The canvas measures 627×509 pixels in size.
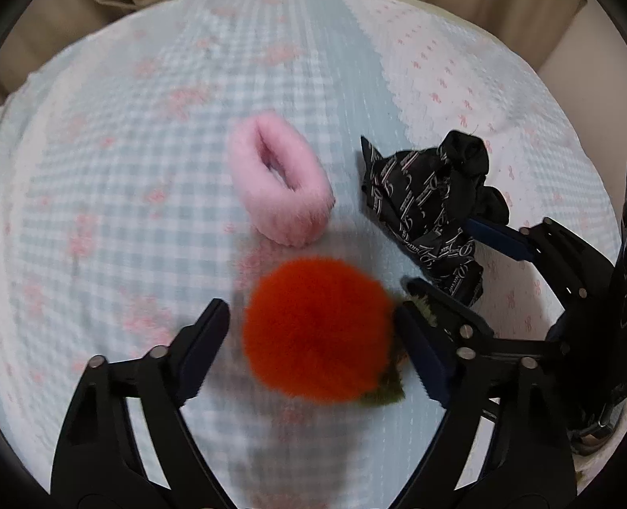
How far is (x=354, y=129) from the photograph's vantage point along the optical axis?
0.565 ft

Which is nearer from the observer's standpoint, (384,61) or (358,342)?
(358,342)

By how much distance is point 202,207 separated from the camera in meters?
0.15

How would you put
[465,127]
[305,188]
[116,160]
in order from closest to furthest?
[305,188] < [116,160] < [465,127]

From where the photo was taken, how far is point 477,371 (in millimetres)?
62

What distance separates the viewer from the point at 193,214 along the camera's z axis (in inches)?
5.70

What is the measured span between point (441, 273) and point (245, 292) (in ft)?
0.39

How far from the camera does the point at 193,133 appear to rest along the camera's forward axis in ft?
0.52

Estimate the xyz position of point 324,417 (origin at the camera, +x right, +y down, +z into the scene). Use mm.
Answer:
(7, 101, 127)

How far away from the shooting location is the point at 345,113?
0.17m

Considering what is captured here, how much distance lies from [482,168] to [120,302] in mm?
273

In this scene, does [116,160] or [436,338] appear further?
[116,160]

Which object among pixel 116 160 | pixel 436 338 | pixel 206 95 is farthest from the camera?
pixel 206 95

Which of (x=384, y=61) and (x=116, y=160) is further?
(x=384, y=61)

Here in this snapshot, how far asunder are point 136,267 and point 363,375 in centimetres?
14.9

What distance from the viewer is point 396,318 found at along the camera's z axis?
105 millimetres

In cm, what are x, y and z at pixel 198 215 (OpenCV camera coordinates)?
(-7.4, -2.4, 14.5)

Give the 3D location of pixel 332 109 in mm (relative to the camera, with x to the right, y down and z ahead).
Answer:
(16, -118, 175)

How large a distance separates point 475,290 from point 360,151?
0.13 metres

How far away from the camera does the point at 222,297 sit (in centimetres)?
13.7

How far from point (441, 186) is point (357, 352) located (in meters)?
0.10

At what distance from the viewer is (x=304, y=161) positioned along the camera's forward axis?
11.3 centimetres
